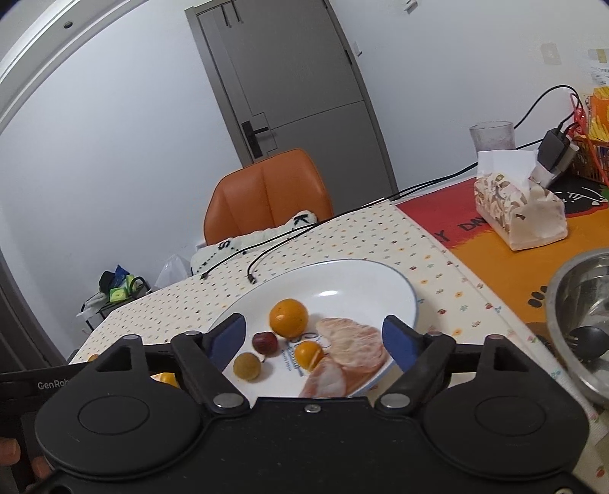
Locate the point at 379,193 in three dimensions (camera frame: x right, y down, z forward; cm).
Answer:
(43.3, -37.6, 181.5)

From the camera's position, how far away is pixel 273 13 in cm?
130.5

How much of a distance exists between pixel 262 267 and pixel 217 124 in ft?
4.644

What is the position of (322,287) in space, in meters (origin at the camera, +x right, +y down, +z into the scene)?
(0.010, 0.041, 0.313)

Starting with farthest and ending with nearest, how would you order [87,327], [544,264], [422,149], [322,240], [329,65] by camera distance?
1. [87,327]
2. [329,65]
3. [422,149]
4. [322,240]
5. [544,264]

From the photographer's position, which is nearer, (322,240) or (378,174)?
(322,240)

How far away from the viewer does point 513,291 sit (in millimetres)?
220

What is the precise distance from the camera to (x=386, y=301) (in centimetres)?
24.9

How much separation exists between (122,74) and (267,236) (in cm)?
166.5

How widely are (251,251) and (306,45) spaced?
1.521 meters

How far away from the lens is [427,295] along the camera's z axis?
0.267 m

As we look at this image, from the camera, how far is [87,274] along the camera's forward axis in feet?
5.655

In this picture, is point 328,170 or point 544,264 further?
point 328,170

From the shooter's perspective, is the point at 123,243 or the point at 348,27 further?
the point at 123,243

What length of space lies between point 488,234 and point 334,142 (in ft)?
4.903

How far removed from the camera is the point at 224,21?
4.199 ft

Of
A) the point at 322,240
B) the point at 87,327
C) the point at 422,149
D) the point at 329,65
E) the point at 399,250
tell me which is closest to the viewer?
the point at 399,250

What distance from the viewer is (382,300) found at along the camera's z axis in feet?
0.834

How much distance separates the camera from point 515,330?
0.175 metres

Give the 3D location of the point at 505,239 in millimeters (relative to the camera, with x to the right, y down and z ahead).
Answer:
(225, -14, 279)

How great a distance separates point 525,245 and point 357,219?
31.4 centimetres

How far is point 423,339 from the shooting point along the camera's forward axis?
0.306 ft

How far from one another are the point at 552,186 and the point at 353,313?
41.4 cm
